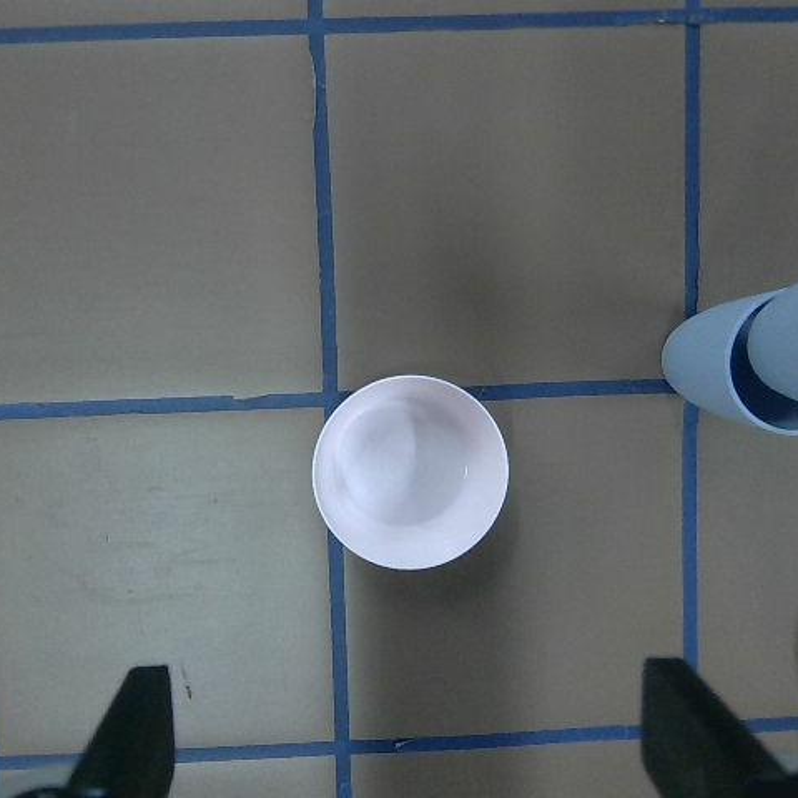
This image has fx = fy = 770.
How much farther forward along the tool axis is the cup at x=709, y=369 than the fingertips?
279 millimetres

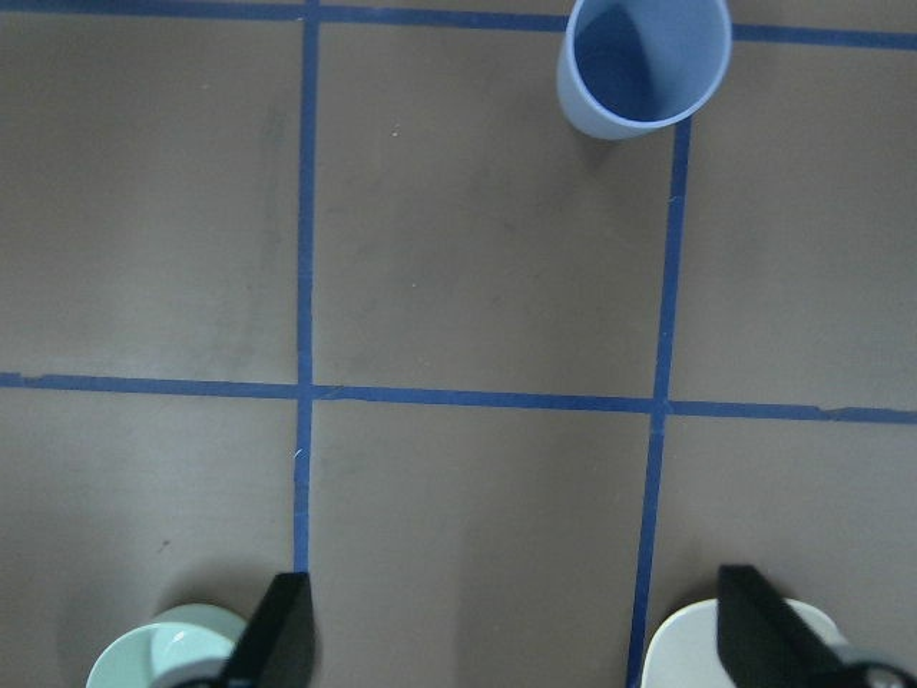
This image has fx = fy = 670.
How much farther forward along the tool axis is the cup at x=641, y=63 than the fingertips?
263 millimetres

